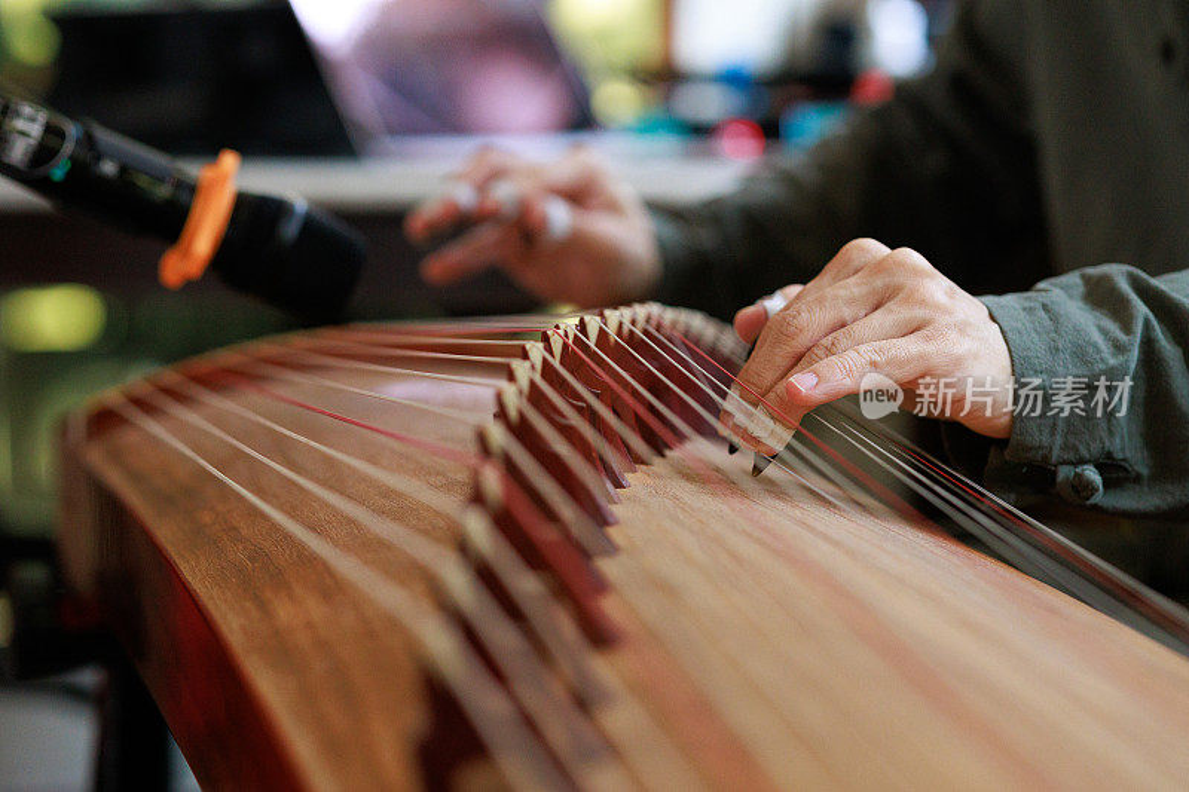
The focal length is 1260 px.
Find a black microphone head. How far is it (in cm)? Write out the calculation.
Location: (290, 256)
Edge pixels: (228, 228), (354, 284)
Apparent span = √((354 − 228)² + (284 − 228)²) = 138 px
Physical span ≈ 6.1 cm
Distance from the camera = focal length × physical span / apparent span = 1260 × 6.1 / 138 = 55.7 cm
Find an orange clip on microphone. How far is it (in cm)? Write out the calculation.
Location: (202, 223)
Edge pixels: (174, 287), (234, 152)
Apparent span = √((234 − 174)² + (287 − 152)²) = 148 px
Physical span ≈ 6.2 cm
Distance from the camera = focal length × physical span / apparent span = 1260 × 6.2 / 148 = 52.8 cm
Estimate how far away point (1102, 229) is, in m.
0.608
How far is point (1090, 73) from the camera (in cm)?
60.7
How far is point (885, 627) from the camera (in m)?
0.327
